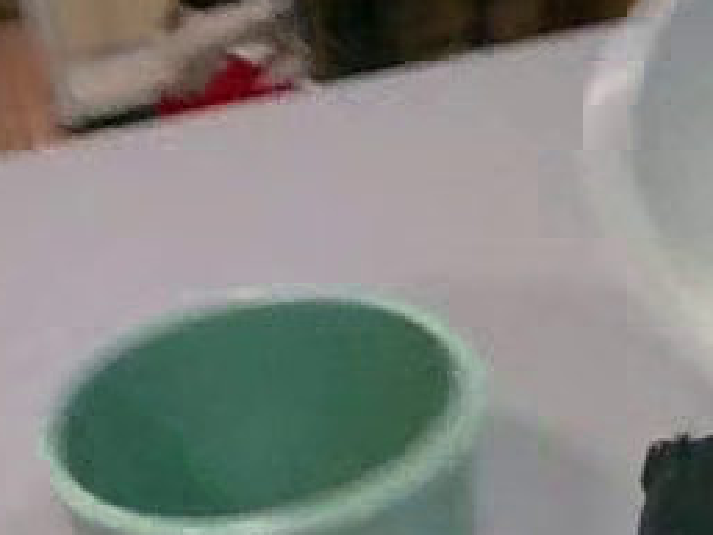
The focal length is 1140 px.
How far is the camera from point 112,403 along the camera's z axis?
0.786 feet

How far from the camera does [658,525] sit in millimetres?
98

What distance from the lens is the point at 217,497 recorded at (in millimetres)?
254

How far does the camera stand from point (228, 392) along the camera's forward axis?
0.250 m

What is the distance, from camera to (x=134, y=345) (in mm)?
246

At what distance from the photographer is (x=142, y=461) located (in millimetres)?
243

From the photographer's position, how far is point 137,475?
241 mm

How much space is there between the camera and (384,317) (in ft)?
0.751

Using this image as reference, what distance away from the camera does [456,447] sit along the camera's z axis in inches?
7.65
